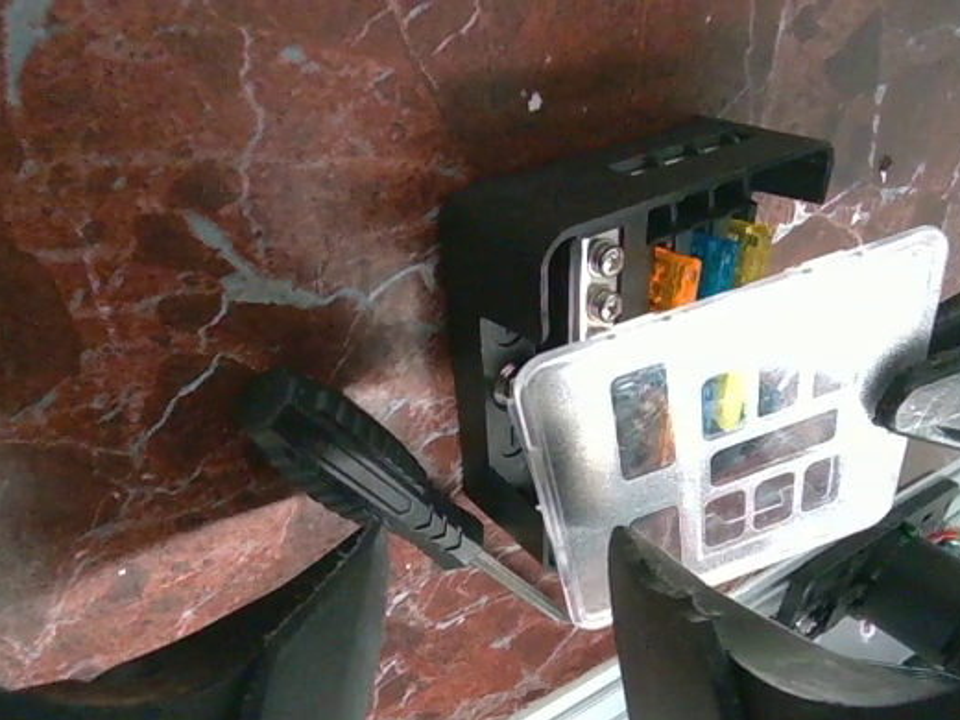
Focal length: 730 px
Does the hand's line of travel pass the black-handled screwdriver located at (342, 453) at a distance of 0.57 in or less? Write 1 for yes and 0 for no.
0
